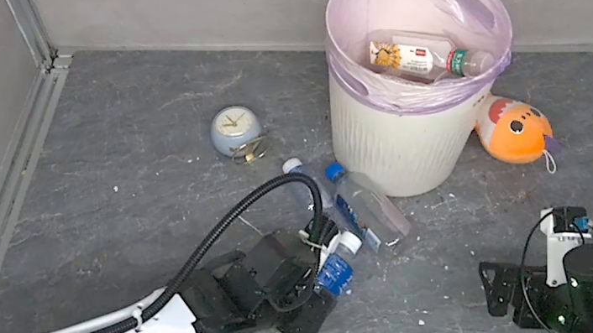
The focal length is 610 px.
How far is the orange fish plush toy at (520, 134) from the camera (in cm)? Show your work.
Actual size ≈ 10.0 cm
Opposite edges: (511, 163), (528, 104)
Size in pixels = √((528 - 511)² + (163 - 104)²) = 61 px
Depth = focal length · actual size / size in pixels = 610 · 10.0 / 61 = 100.0 cm
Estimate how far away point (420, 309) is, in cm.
89.9
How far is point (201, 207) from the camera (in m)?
1.008
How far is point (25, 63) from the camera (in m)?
1.224
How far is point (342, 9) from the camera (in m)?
0.924
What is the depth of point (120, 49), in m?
1.241
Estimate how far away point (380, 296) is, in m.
0.910
